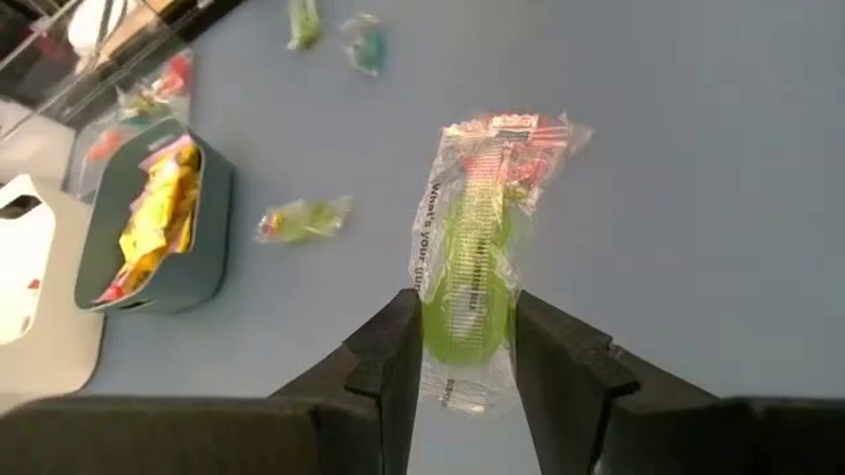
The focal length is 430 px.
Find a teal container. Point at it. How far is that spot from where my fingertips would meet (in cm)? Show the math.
Where the fingertips would meet: pixel (465, 317), depth: about 11.0 cm
Teal container: pixel (182, 283), depth: about 30.9 cm
Ahead = object depth - fingertip depth = 30.9 - 11.0 = 19.9 cm
Right of the fingertips: about -18.7 cm
Down from the fingertips: about 1.1 cm
Distance = sqrt(ahead^2 + right^2 + down^2) = sqrt(19.9^2 + (-18.7)^2 + 1.1^2) = 27.3 cm
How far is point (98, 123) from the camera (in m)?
0.552
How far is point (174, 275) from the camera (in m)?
0.301
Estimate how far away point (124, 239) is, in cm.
35.2
